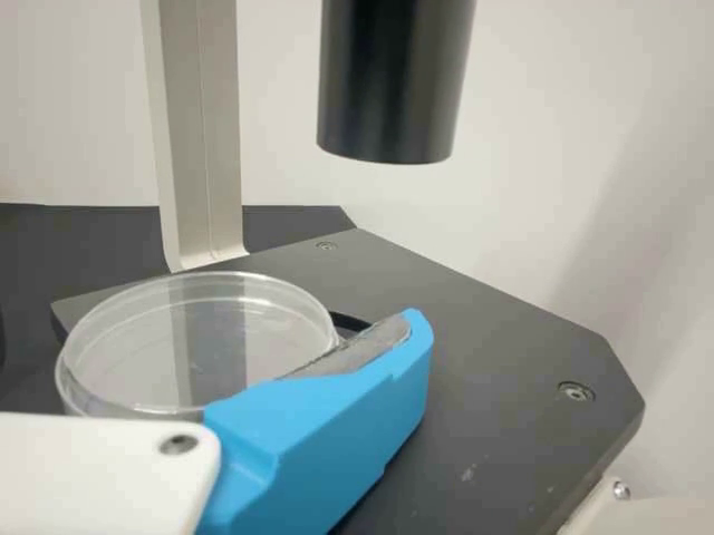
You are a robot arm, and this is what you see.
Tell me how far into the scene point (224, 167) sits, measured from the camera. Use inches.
I'd estimate 10 in.

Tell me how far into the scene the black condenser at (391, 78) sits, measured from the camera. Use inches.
I'd estimate 5 in.

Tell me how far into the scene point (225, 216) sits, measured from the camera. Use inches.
I'd estimate 11 in.

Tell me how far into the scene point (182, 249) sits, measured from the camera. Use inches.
I'd estimate 10 in.

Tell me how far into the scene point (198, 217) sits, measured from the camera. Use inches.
I'd estimate 10 in.

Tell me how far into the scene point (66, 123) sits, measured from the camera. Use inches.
I'd estimate 27 in.

